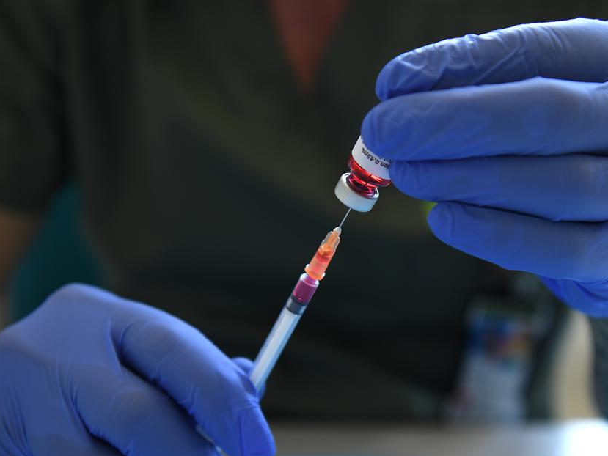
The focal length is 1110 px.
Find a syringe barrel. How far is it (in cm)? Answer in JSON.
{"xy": [274, 344], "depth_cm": 34.3}
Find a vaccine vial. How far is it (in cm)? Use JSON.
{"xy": [363, 179], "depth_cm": 32.5}
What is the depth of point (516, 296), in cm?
47.4
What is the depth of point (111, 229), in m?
0.480
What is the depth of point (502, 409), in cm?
49.4
